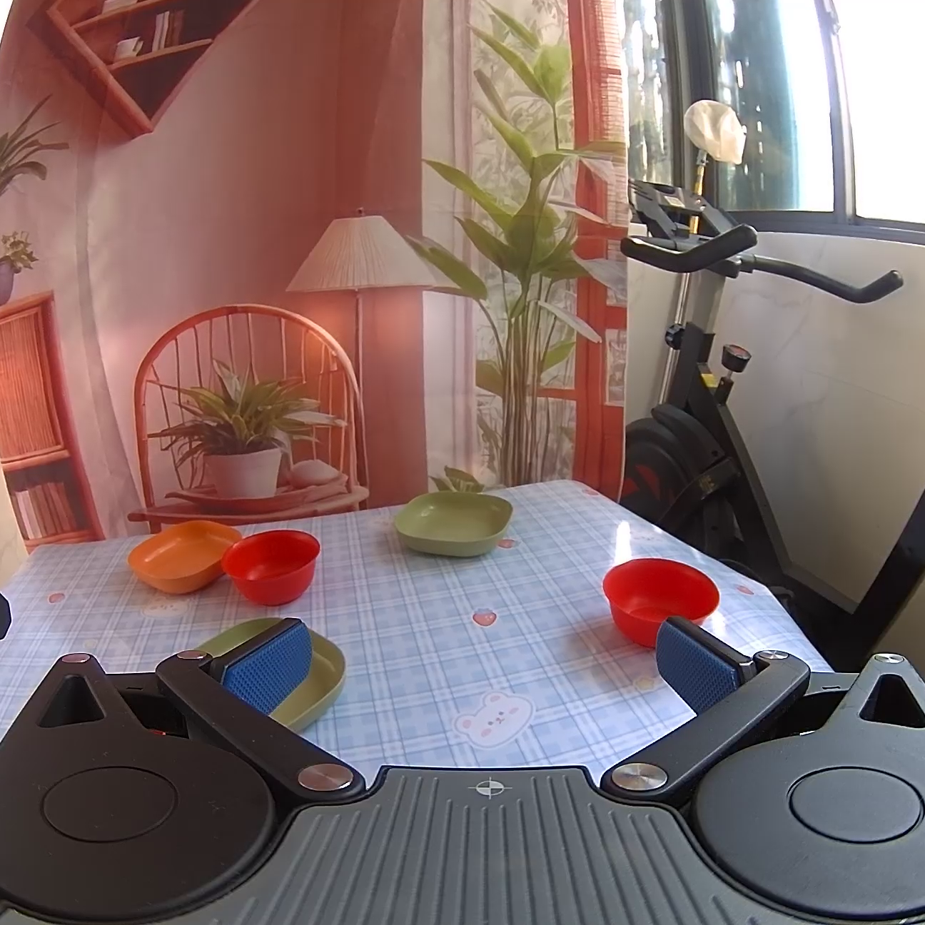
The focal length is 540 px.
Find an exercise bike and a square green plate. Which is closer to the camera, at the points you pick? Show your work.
Exercise bike: pixel (692, 482), depth ≈ 96.8 cm
Square green plate: pixel (450, 524), depth ≈ 73.9 cm
Depths: 73.9 < 96.8
Closer to the camera: square green plate
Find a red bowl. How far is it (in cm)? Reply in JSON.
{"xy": [644, 591], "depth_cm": 54.1}
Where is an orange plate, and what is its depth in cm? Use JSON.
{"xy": [180, 559], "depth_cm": 63.5}
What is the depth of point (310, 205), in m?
0.736
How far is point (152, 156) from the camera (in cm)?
61.5
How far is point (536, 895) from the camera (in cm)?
3.9
